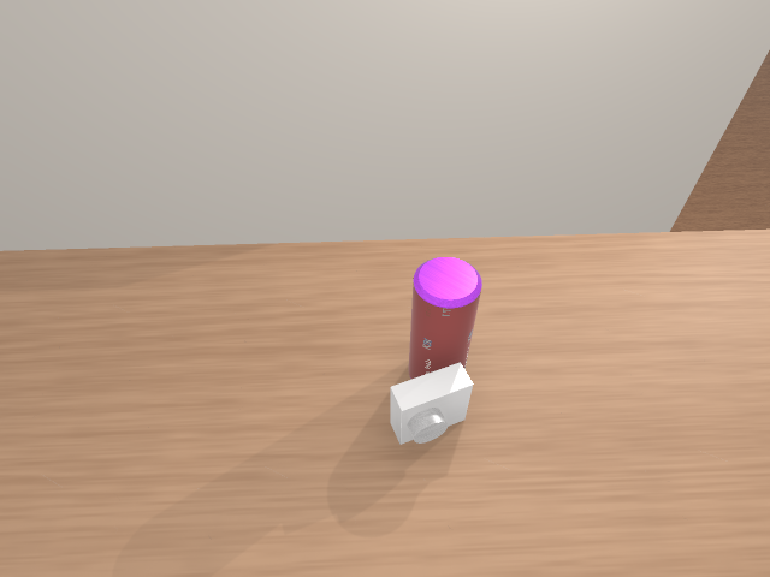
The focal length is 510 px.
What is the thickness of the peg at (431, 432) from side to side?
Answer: 1.2 inches.
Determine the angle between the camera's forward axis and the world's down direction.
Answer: 42°.
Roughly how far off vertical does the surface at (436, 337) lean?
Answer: 0°.
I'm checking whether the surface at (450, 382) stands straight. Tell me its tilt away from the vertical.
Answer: 90°.
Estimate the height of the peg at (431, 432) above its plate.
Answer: 0.5 inches.
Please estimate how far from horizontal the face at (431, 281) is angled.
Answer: 0°.
